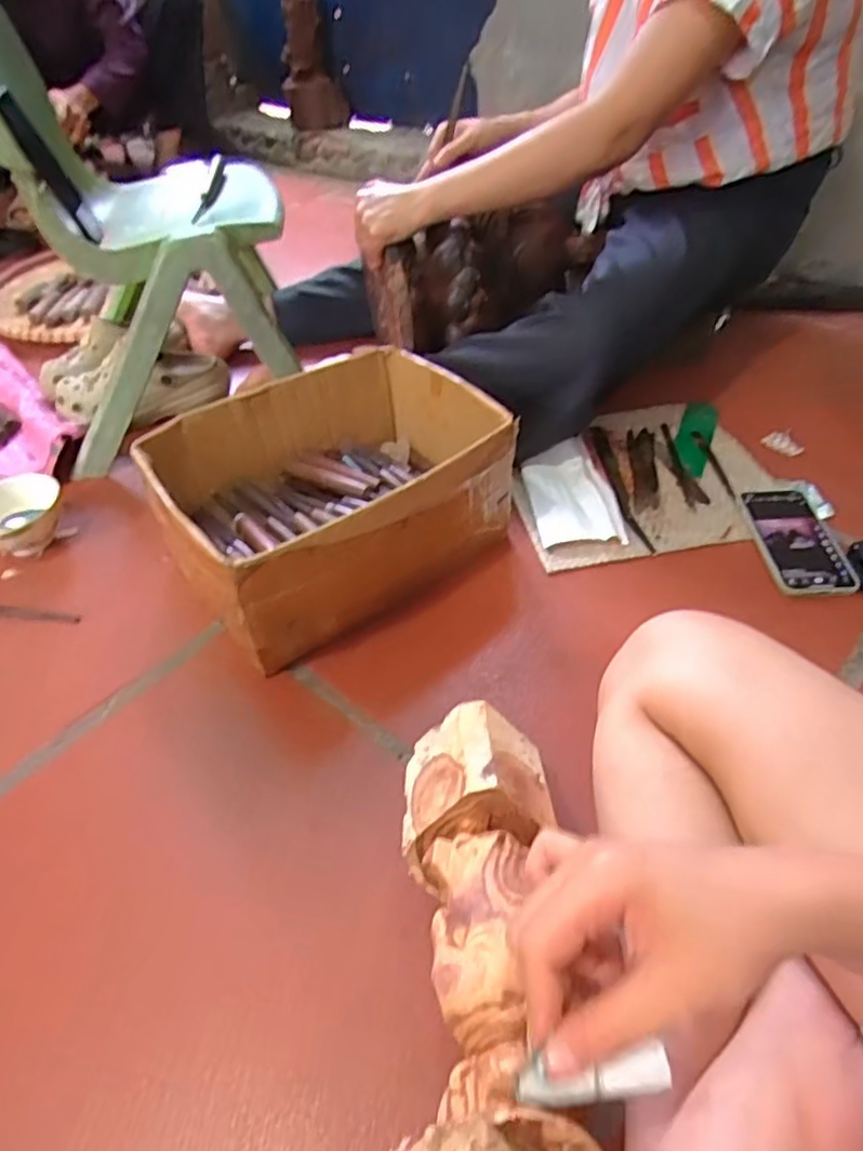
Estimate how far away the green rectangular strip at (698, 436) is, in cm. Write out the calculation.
Opposite edges: (709, 404), (689, 476)
True size ~ 9.9 cm
Size in pixels = sqrt((709 - 689)**2 + (476 - 404)**2) = 75 px
Focal length ~ 680 px
Depth = focal length * true size / size in pixels = 680 * 9.9 / 75 = 89.8 cm
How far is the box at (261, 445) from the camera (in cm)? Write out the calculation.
Opposite edges: (188, 584), (496, 402)
True size ~ 38.7 cm
Size in pixels = sqrt((496 - 188)**2 + (584 - 402)**2) = 358 px
Depth = focal length * true size / size in pixels = 680 * 38.7 / 358 = 73.5 cm
